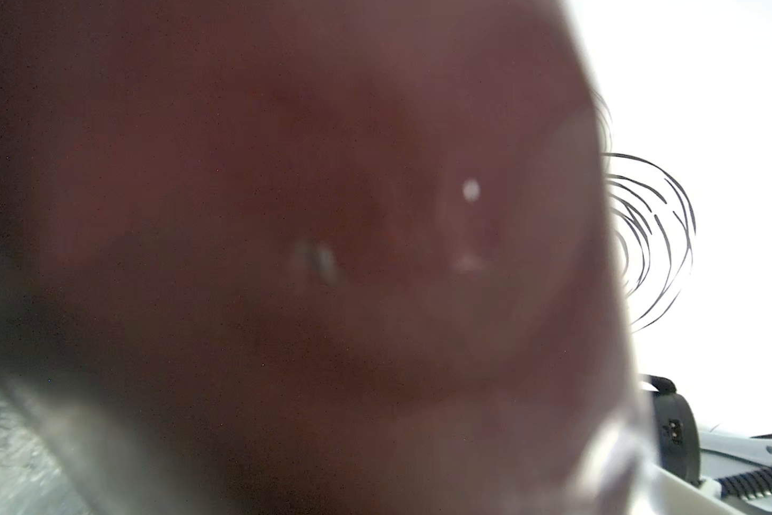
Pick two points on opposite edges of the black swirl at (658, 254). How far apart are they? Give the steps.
Real span: about 24.3 cm
Edges: (644, 160), (667, 310)
Apparent span = sqrt((667 - 644)^2 + (310 - 160)^2) = 152 px
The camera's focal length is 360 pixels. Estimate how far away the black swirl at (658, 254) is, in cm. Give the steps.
Depth = focal length * real span / apparent span = 360 * 24.3 / 152 = 57.6 cm
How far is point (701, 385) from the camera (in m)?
0.636
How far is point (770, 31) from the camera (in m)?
0.466
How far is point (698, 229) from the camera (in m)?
0.556
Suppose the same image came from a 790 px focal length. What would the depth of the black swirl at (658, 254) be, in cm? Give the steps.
Depth = focal length * real span / apparent span = 790 * 24.3 / 152 = 126.3 cm
